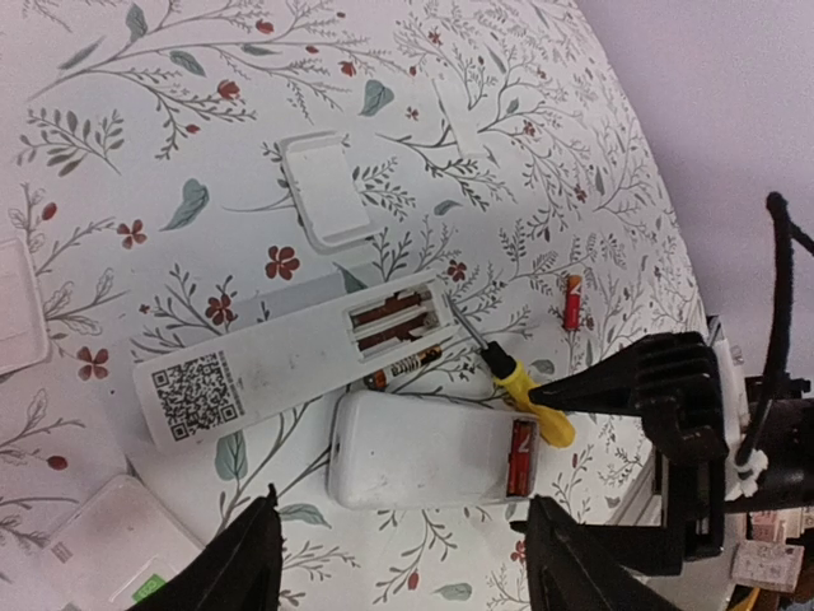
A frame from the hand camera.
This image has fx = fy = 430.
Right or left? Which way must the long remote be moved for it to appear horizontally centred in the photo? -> Right.
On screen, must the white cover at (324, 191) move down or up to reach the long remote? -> Down.
